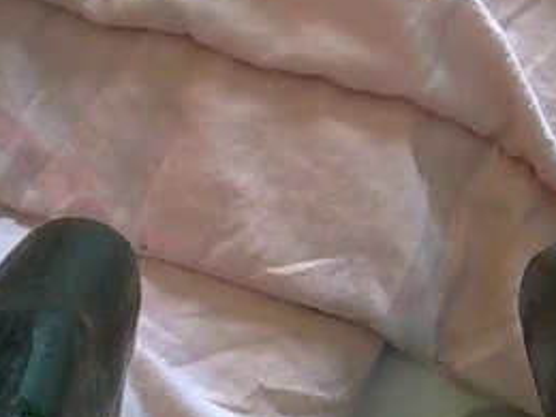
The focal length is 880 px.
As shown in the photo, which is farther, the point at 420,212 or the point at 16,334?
the point at 420,212

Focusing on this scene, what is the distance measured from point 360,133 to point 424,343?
0.181 ft

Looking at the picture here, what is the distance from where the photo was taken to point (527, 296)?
4.06 inches

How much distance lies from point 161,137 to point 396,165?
0.056 m

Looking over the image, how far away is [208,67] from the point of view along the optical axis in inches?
8.05

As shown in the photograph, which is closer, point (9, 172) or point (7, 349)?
point (7, 349)

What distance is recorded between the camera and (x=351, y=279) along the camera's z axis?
7.99 inches

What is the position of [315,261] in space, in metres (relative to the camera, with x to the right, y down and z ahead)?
(0.008, 0.013, 0.202)

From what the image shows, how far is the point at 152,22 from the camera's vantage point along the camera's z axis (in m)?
0.203

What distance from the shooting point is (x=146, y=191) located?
0.200m

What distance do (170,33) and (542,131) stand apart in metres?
0.091

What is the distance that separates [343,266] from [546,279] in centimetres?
10.7

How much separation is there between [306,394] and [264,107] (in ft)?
0.225

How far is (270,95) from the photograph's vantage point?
0.204 m

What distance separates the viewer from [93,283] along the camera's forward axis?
87 millimetres

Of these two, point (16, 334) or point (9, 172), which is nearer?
point (16, 334)

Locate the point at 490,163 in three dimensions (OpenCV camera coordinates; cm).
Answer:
(5.0, -1.1, 20.5)

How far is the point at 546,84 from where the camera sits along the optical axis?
206 millimetres

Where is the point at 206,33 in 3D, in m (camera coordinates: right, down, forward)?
(-0.017, -0.041, 0.203)

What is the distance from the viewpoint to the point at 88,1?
20.2 centimetres
